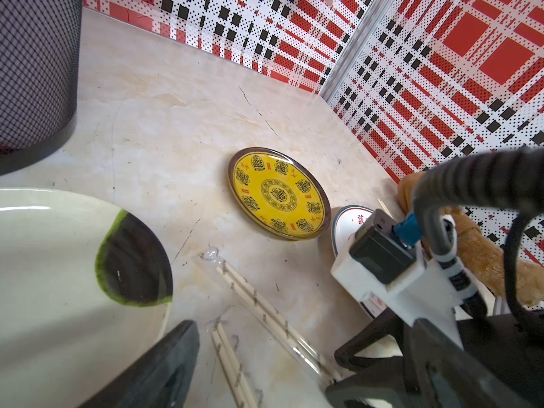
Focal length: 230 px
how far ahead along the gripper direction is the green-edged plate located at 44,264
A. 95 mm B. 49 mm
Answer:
B. 49 mm
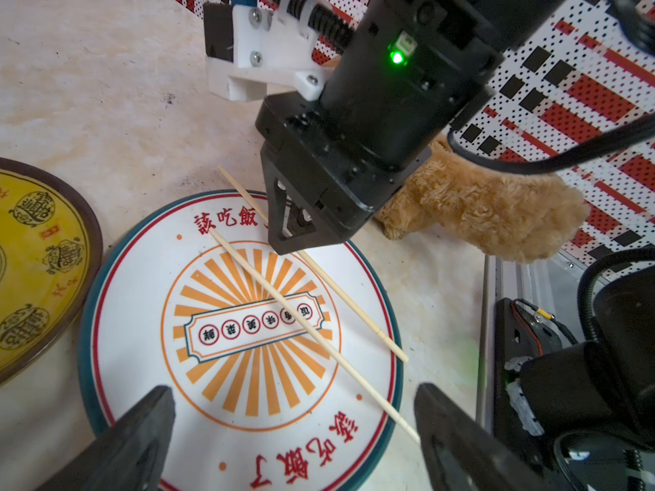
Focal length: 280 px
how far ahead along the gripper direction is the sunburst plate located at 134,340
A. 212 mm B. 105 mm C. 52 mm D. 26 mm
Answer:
C. 52 mm
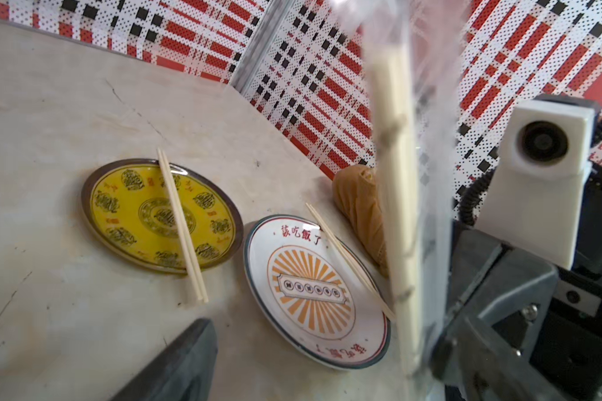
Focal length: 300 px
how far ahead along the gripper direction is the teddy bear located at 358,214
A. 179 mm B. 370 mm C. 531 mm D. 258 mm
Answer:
B. 370 mm
